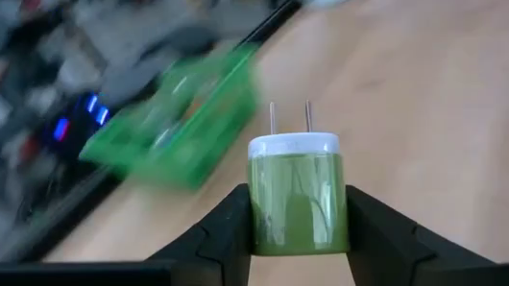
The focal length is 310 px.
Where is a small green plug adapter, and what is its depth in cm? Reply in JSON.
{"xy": [298, 196], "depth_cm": 8.5}
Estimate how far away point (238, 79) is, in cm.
28.5
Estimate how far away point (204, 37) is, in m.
0.241
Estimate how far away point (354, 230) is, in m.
0.088
